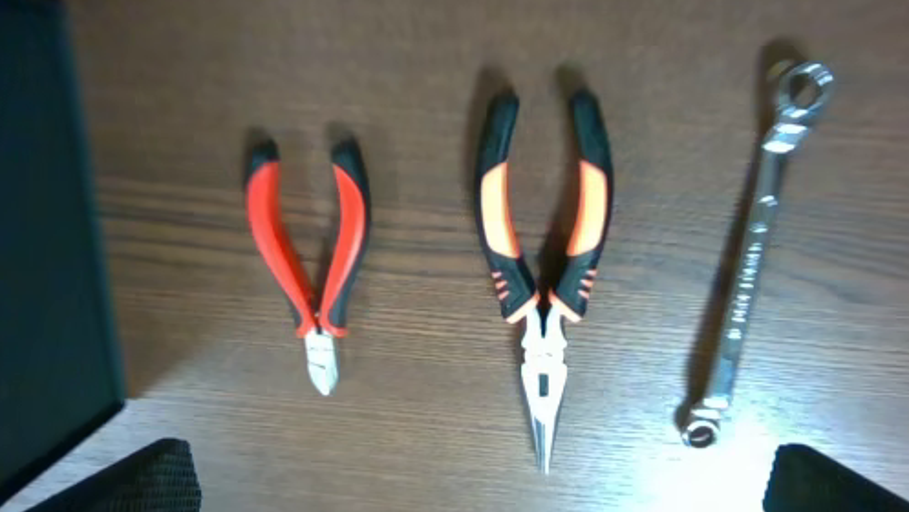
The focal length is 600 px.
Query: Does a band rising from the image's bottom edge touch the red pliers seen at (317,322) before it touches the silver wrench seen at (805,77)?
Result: yes
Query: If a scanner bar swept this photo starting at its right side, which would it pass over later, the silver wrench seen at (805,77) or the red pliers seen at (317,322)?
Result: the red pliers
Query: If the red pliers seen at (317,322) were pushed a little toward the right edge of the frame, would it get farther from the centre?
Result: no
